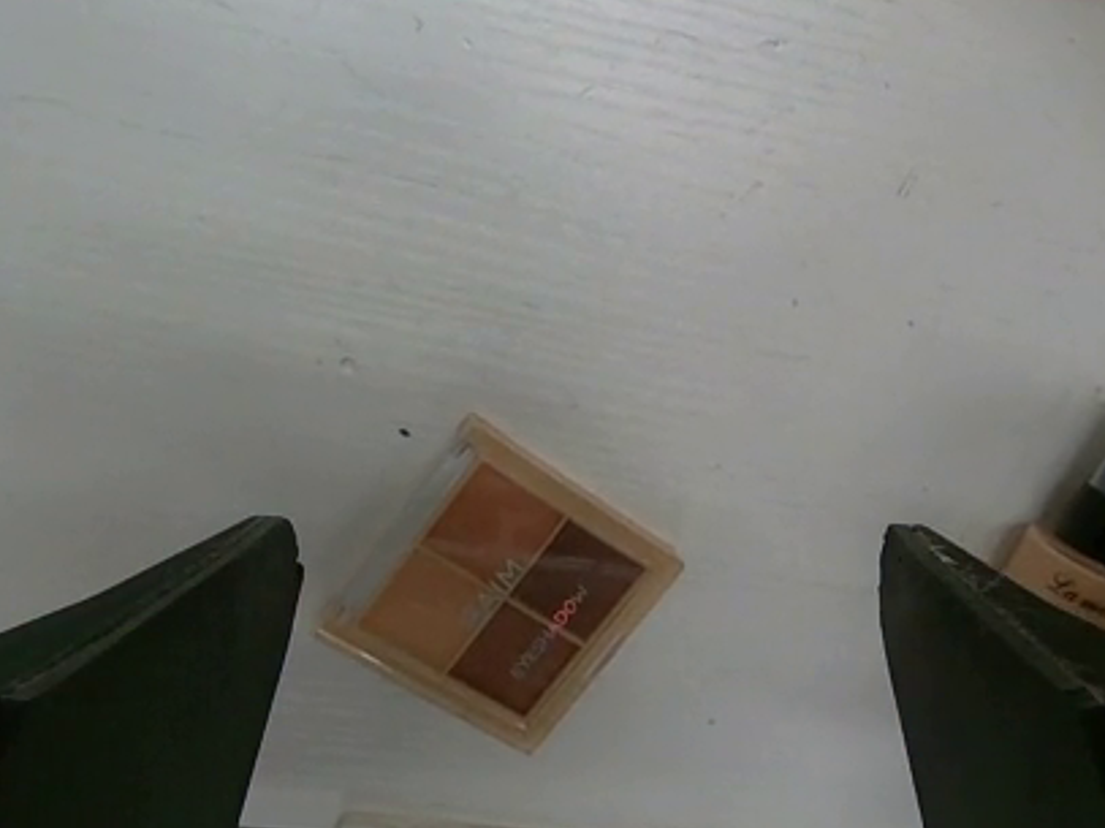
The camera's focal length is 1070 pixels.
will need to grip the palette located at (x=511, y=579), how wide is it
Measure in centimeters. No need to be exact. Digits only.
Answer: 7
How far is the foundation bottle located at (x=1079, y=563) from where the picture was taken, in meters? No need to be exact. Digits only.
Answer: 0.28
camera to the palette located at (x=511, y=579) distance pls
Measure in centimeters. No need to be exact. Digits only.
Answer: 27
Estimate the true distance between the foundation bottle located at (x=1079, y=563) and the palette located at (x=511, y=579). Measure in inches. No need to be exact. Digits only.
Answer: 6
